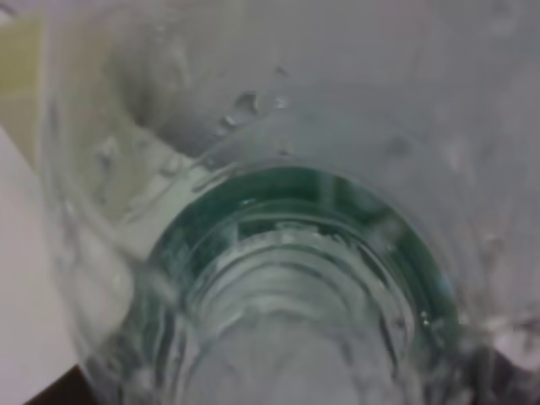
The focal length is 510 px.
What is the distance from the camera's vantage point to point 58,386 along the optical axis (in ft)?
0.272

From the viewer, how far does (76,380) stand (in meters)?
0.087
